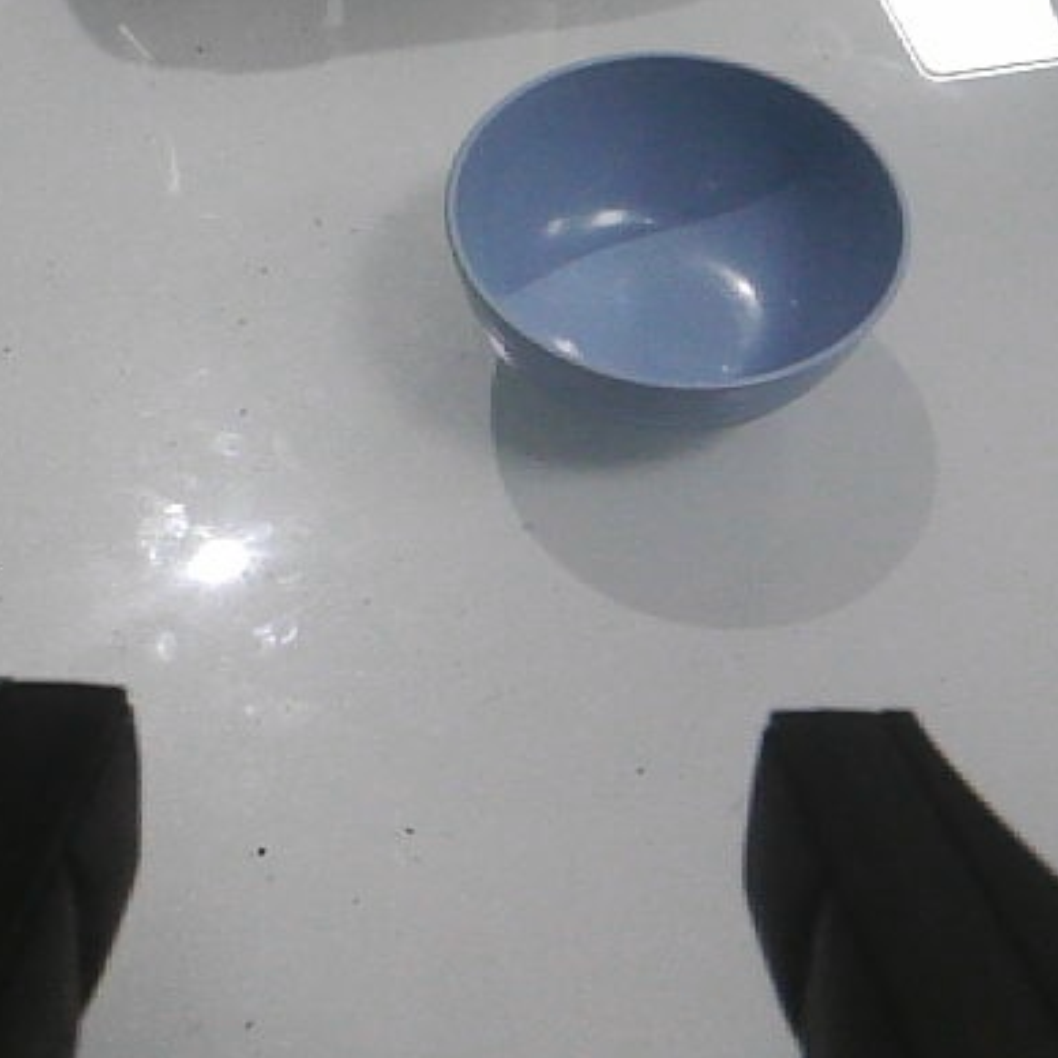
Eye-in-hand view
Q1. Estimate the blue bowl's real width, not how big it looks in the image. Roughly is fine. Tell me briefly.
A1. Looks like 133 millimetres.

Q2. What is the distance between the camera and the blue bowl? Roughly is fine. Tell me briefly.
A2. The camera is 453 millimetres from the blue bowl.

